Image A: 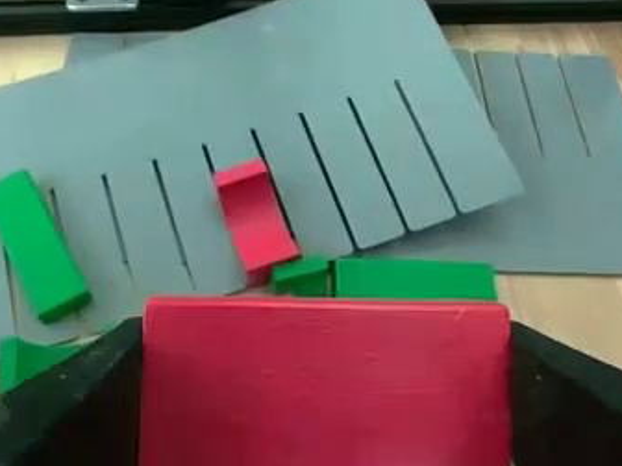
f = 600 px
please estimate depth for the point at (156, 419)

9.8 cm

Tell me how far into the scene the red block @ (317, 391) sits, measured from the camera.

10.1 cm

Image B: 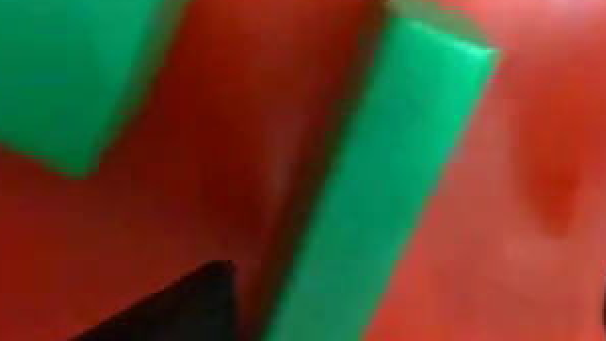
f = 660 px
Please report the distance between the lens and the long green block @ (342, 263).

9.2 cm

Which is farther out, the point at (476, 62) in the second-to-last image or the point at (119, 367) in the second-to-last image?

the point at (476, 62) in the second-to-last image

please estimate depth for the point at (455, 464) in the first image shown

10.2 cm

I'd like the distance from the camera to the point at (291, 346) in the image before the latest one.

10.2 cm

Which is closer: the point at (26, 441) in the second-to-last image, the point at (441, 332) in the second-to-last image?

the point at (26, 441) in the second-to-last image

